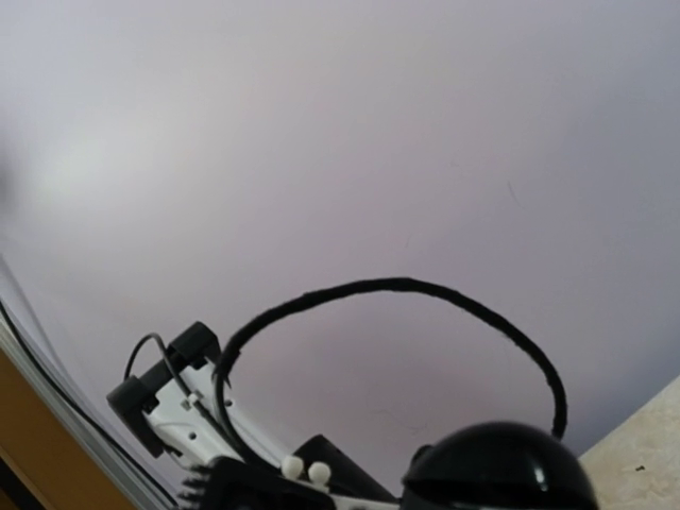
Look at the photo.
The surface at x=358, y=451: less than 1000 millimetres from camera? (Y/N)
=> Y
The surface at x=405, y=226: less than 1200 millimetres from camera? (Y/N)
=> Y
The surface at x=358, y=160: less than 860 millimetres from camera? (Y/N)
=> Y
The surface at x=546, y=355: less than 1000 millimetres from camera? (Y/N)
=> Y
